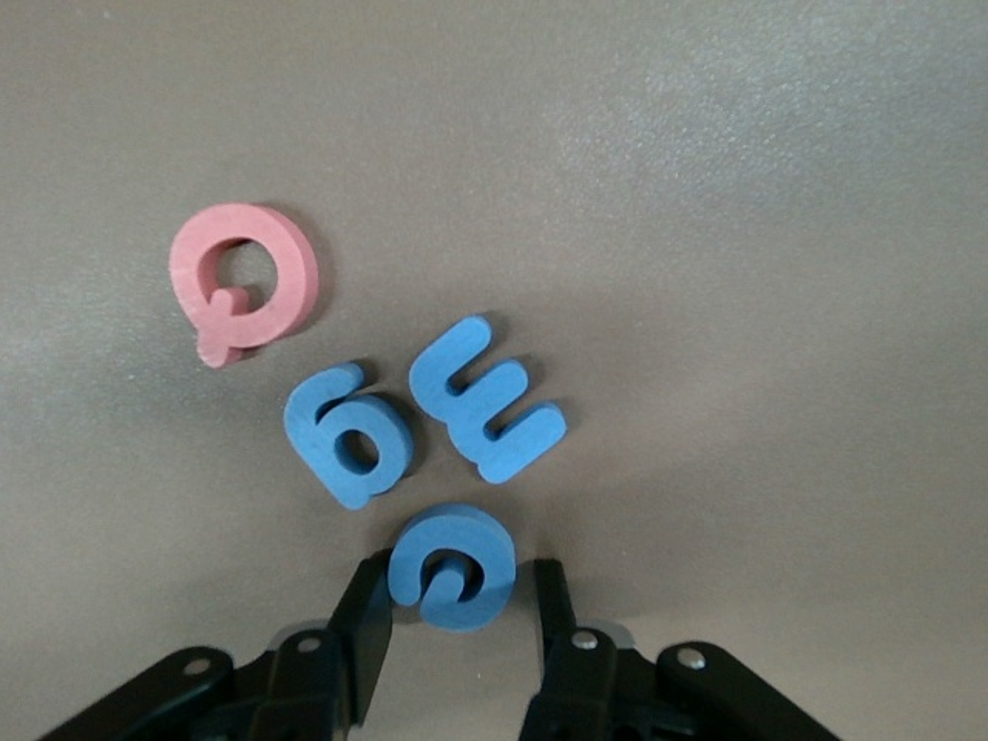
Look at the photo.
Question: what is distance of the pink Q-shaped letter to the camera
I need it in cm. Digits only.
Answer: 13.7

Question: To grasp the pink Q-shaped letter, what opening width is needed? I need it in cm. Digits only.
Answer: 3.3

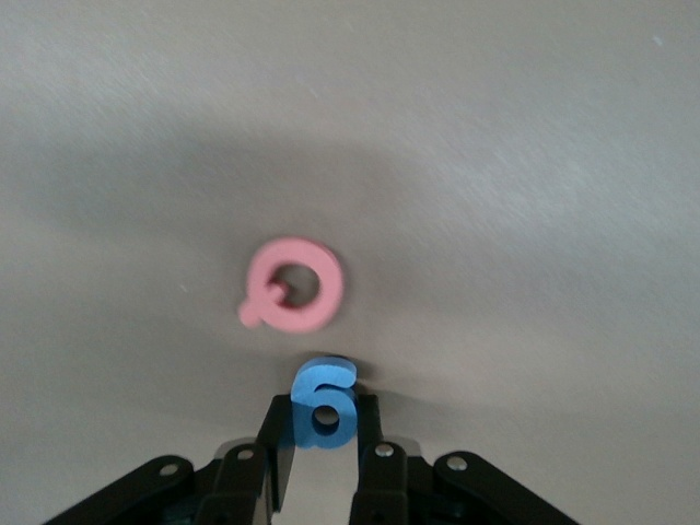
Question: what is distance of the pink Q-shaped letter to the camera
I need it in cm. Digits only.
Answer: 14.8

